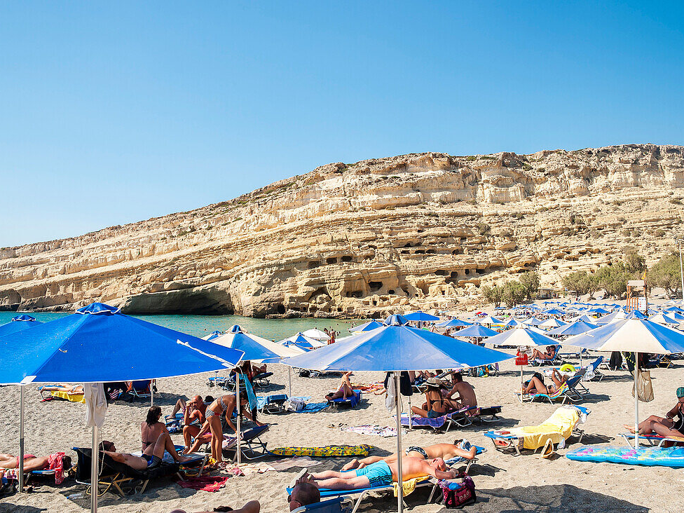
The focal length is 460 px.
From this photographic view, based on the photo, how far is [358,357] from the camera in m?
4.14

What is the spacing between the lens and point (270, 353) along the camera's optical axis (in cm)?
879

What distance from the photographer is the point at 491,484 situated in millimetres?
5446

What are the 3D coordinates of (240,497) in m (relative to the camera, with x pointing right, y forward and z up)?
(-1.19, 5.41, -2.81)

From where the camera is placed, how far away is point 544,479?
18.0 ft

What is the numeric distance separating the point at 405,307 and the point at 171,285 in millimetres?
29116

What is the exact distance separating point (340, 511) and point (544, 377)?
35.4 feet

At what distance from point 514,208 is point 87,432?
182 ft

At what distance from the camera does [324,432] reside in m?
8.36

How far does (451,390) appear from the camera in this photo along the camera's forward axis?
870 centimetres

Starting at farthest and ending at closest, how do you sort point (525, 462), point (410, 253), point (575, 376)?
point (410, 253)
point (575, 376)
point (525, 462)

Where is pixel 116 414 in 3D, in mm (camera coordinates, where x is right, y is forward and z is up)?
(-4938, 10265, -3468)

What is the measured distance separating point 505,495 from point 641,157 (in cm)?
7045

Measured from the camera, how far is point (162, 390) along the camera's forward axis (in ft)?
43.1

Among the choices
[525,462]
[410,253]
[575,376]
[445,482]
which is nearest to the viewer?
[445,482]

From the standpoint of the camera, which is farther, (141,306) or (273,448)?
(141,306)

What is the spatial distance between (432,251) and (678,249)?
24.6 metres

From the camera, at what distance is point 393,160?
209 ft

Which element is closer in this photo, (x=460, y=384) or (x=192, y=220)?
(x=460, y=384)

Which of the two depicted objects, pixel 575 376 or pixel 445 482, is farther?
pixel 575 376

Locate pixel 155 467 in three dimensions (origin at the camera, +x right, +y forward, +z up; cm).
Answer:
(-233, 583, -263)

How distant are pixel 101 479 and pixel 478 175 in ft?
200

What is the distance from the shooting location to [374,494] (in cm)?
535
